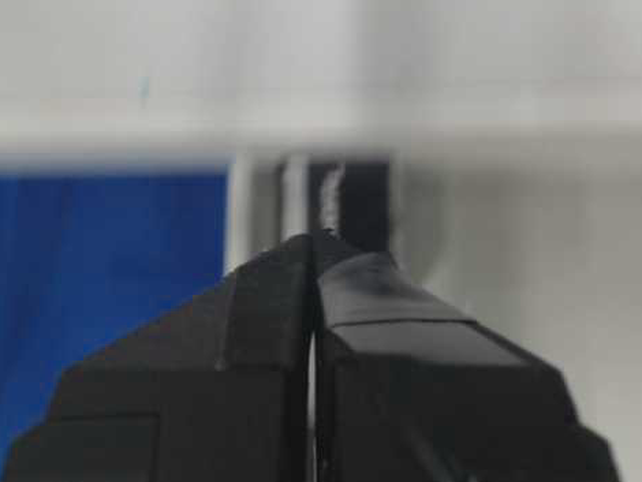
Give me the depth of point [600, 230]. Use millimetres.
381mm
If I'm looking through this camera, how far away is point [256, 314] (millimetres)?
108mm
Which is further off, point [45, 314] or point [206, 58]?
point [45, 314]
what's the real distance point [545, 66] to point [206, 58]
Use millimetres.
126mm
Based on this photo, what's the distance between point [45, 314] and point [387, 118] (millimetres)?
197mm
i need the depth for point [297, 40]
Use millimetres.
337mm
